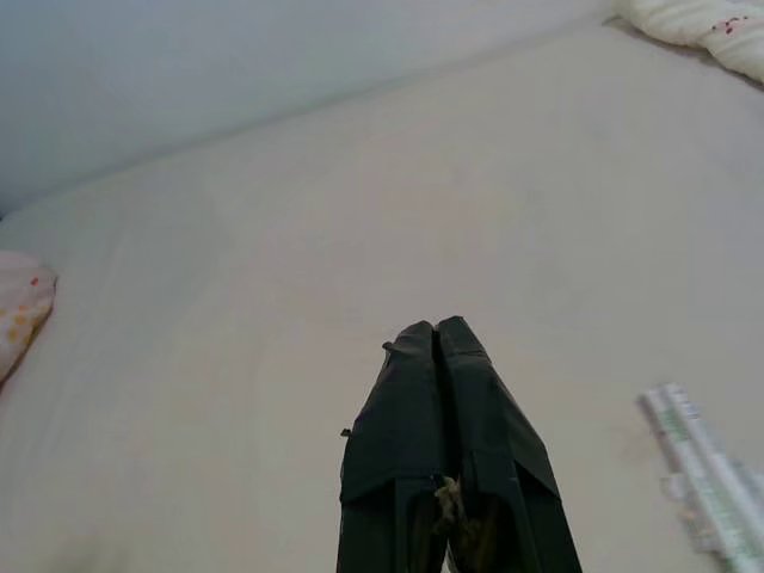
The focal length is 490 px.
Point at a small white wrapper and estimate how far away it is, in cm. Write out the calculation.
Pixel: (701, 476)
Endpoints: (673, 499), (740, 462)
Span in pixels = √((740 − 673)² + (499 − 462)²) = 77 px
True span ≈ 5.0 cm
Depth = focal length × true span / span in pixels = 490 × 5.0 / 77 = 31.8 cm
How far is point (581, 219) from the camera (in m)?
0.511
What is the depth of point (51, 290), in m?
0.695
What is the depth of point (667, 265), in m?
0.438
